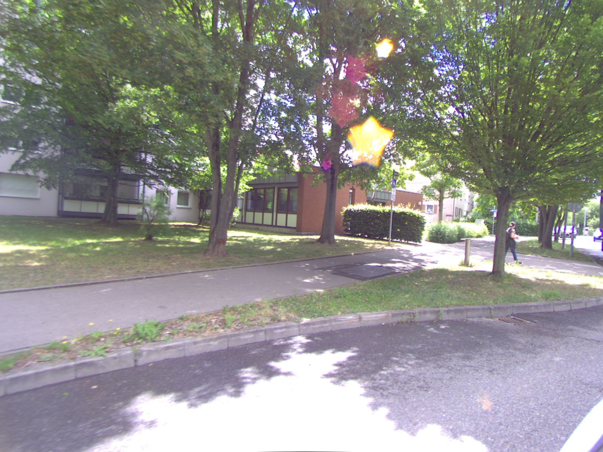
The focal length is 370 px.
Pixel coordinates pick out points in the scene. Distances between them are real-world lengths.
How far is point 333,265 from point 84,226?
1342 cm

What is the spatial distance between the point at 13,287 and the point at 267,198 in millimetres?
18881

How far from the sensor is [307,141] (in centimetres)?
1004

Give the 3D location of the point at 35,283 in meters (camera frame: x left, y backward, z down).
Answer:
(4.21, -5.99, 0.87)

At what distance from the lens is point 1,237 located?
11.8 metres

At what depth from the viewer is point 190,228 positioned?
19661 millimetres

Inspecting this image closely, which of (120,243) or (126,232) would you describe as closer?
(120,243)

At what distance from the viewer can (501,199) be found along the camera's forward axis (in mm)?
9089

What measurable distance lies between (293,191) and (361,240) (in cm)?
624

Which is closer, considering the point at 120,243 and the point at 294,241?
the point at 120,243

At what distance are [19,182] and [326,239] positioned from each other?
68.0 ft

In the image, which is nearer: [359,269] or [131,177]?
[359,269]

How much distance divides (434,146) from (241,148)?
5494 millimetres

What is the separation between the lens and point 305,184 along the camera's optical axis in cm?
2076

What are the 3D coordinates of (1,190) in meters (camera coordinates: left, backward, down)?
(18.42, -23.18, -2.09)

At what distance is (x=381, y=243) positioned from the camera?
16.9 meters

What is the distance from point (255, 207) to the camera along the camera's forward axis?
81.2ft

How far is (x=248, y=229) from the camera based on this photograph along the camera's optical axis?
21878 mm

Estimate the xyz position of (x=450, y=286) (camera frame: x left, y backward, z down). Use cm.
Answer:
(-312, -781, 121)

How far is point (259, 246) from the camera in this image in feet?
45.7

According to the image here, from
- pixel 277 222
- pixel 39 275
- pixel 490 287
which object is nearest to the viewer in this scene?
pixel 39 275

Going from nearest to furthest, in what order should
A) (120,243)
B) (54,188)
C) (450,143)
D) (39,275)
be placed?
(39,275) → (450,143) → (120,243) → (54,188)

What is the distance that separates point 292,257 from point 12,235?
9121 millimetres
